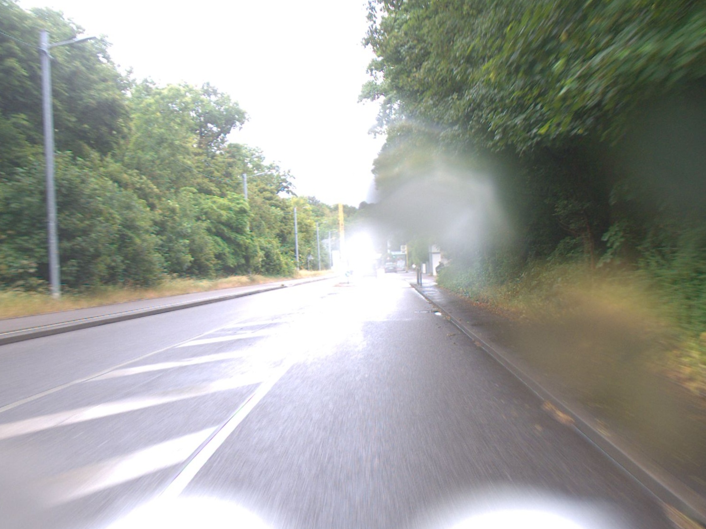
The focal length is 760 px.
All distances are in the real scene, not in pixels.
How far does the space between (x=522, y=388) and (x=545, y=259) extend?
1572cm

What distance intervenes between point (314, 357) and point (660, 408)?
6.44 meters

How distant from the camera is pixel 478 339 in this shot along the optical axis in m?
15.5

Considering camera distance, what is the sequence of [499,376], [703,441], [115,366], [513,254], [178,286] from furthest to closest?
[178,286] > [513,254] > [115,366] > [499,376] > [703,441]

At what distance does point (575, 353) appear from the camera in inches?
471

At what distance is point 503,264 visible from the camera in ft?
84.8

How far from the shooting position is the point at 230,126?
3075 inches

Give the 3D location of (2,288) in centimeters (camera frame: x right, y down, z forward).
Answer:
(-1145, 76, 2483)

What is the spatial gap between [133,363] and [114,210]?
72.7 feet

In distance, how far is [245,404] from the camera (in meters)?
8.41

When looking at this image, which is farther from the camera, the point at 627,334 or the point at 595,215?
the point at 595,215

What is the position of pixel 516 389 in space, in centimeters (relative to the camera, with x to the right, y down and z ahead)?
(203, 149, 952)

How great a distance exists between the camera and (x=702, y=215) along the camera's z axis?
1291cm

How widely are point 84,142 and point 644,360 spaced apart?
95.9ft

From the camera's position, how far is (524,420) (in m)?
7.73

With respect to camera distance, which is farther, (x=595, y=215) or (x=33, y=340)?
(x=595, y=215)

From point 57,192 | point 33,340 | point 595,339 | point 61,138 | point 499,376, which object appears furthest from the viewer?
point 61,138

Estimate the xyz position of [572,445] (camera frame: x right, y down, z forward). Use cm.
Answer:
(188, 149, 660)

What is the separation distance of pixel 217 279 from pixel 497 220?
2798 cm

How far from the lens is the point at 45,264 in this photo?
27.6 m

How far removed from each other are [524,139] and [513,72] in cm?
361

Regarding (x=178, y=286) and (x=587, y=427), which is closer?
(x=587, y=427)

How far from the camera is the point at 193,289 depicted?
41.2 meters
